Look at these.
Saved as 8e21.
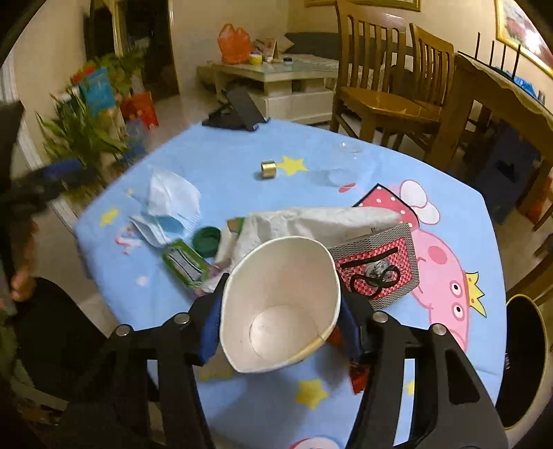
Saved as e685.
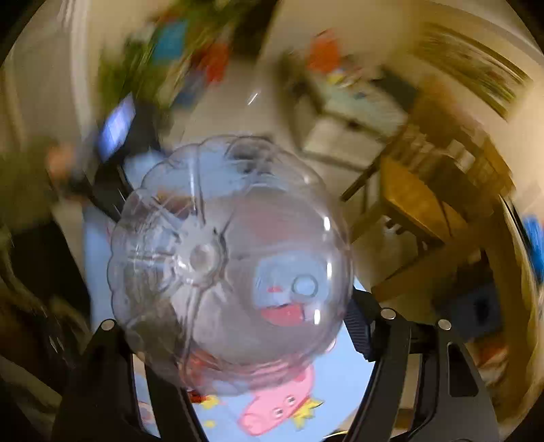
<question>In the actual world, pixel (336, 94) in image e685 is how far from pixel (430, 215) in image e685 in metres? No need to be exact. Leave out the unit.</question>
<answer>0.90</answer>
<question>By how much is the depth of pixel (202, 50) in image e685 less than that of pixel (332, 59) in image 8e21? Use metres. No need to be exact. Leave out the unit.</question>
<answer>0.74</answer>
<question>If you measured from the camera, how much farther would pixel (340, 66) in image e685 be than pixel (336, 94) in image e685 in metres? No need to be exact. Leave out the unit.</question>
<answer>0.31</answer>
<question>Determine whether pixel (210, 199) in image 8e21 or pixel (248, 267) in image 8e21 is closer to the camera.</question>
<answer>pixel (248, 267) in image 8e21</answer>
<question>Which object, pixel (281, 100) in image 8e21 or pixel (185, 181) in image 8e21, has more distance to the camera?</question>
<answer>pixel (281, 100) in image 8e21</answer>
